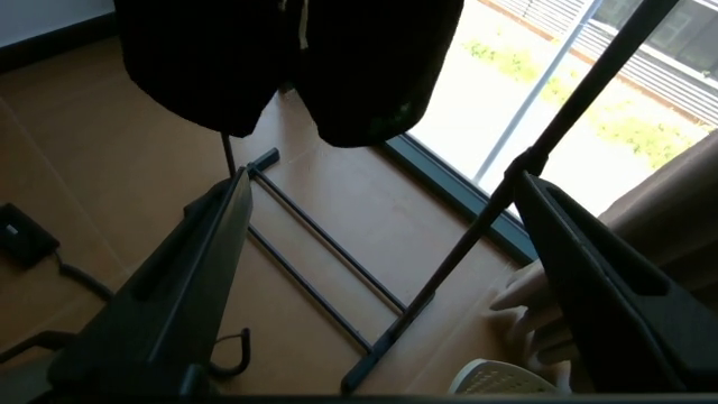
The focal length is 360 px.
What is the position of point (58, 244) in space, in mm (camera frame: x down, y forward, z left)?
(127, 1074, 895)

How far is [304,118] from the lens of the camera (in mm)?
1469

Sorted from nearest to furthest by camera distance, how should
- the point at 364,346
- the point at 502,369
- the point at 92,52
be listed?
the point at 502,369
the point at 364,346
the point at 92,52

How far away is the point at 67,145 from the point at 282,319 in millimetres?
987

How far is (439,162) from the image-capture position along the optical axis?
1.372 m

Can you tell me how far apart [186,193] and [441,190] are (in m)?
0.884

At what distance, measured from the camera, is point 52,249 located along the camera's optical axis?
3.479ft

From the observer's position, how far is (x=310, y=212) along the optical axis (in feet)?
4.077

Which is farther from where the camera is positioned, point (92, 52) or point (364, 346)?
point (92, 52)

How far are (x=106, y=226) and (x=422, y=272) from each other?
1.008m

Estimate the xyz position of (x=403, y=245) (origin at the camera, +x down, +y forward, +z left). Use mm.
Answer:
(144, 1210, -152)

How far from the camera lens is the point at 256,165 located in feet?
4.262

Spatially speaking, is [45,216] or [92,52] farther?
[92,52]

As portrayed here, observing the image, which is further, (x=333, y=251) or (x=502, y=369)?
(x=333, y=251)

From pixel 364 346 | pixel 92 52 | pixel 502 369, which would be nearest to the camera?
pixel 502 369

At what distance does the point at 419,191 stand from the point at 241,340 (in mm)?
765

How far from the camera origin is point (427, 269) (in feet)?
3.851

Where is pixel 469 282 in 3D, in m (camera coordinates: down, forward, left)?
(0.257, 1.160, -0.358)

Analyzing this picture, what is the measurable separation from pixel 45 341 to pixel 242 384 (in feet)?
1.478

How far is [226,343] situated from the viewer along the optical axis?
1009mm

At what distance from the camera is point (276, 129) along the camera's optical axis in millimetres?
1422

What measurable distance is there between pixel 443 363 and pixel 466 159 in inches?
29.42

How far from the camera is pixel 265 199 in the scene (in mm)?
1257
